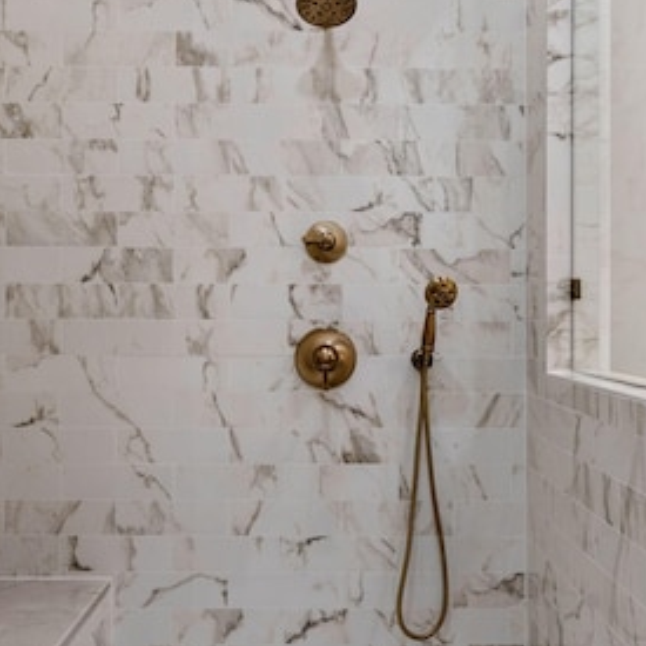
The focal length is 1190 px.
- the shower head located at (x=433, y=301)–the handheld shower wand located at (x=424, y=456) distance (feet): 1.4
- length estimate for the shower head located at (x=433, y=301) (feet): 0.8
- camera-to-handheld shower wand located at (x=424, y=456) distance (feet): 10.8
- depth reading for the shower head located at (x=433, y=301) (feet): 10.7
